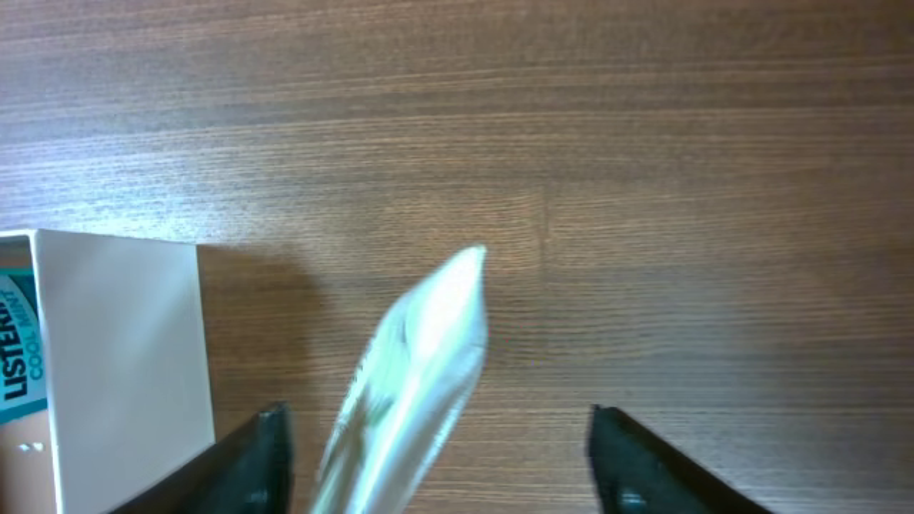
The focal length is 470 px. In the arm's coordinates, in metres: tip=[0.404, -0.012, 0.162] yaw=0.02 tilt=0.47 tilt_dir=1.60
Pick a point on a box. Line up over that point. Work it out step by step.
Box: pixel (122, 427)
Spot straight below the gripper: (456, 330)
Gap right in the picture ≈ -0.147 m
Gap up in the picture ≈ -0.037 m
Picture right, in the arm's axes = (cos(yaw), sin(yaw)) = (cos(0.02), sin(0.02)) = (1.000, 0.020)
Picture up, in the arm's axes = (-sin(yaw), cos(yaw)) = (-0.020, 1.000)
Move = gap right × picture right + gap up × picture up = -0.147 × (1.000, 0.020) + (-0.037) × (-0.020, 1.000) = (-0.146, -0.040) m
Target = tip + move = (0.404, -0.012) + (-0.146, -0.040) = (0.258, -0.052) m
Distance to move = √((-0.146)² + (-0.040)²) = 0.151 m
Already lined up (within 0.02 m)? 0.151 ≥ 0.02, so no
